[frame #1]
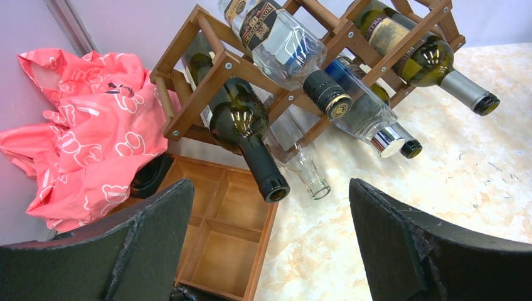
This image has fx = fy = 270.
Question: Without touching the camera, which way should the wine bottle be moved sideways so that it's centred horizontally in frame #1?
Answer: left

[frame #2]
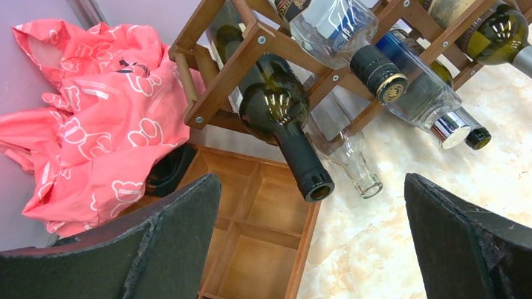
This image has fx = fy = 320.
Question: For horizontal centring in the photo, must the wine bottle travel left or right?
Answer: left

